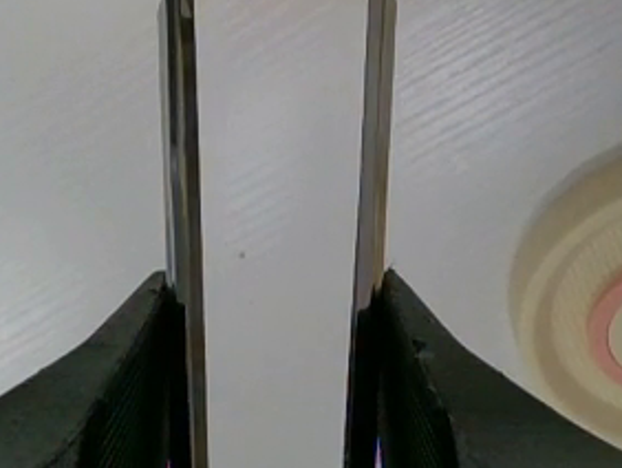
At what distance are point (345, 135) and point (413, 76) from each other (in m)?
0.030

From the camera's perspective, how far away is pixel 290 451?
361mm

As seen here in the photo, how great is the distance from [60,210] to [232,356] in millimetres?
86

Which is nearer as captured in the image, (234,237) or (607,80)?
(607,80)

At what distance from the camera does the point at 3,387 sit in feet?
1.180

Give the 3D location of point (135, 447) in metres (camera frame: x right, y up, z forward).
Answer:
(-0.019, -0.023, 0.098)

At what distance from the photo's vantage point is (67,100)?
0.941 ft

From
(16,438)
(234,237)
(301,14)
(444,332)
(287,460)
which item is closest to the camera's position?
(16,438)

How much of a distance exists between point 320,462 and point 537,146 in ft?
0.533

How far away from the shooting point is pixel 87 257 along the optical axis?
1.051ft

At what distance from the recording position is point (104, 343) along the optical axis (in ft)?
0.347

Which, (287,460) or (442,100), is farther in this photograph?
(287,460)

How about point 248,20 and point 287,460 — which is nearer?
point 248,20

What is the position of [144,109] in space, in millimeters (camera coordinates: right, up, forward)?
(-56, 42, 286)

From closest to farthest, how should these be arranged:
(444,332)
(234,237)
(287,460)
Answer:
(444,332)
(234,237)
(287,460)

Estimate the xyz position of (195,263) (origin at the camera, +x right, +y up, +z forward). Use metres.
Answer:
(-0.042, -0.010, 0.315)

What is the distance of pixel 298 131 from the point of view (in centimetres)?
28.5

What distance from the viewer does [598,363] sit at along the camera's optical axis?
30.3 centimetres

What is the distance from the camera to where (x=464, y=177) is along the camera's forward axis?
28.8 centimetres

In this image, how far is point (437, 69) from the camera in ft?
0.882

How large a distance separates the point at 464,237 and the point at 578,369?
0.062m

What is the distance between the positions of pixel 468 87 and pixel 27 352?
20.3cm

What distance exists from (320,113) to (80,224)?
99 mm
